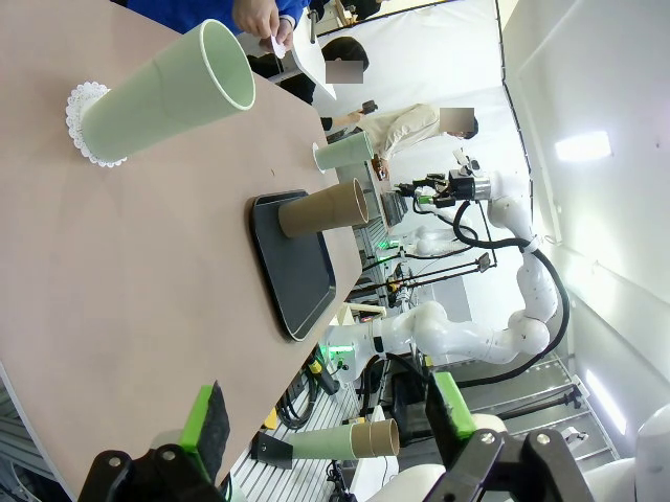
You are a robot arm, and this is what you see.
Operator: Tell me the distance from the viewpoint to the spot at pixel column 412, row 103. Measure in feet.
Robot: 10
Operator: Which one's nearer, the spot at pixel column 135, row 479 or the spot at pixel column 635, row 277?
Robot: spot at pixel column 135, row 479
Operator: nearer the camera? the spot at pixel column 65, row 450 or the spot at pixel column 292, row 66
Robot: spot at pixel column 65, row 450
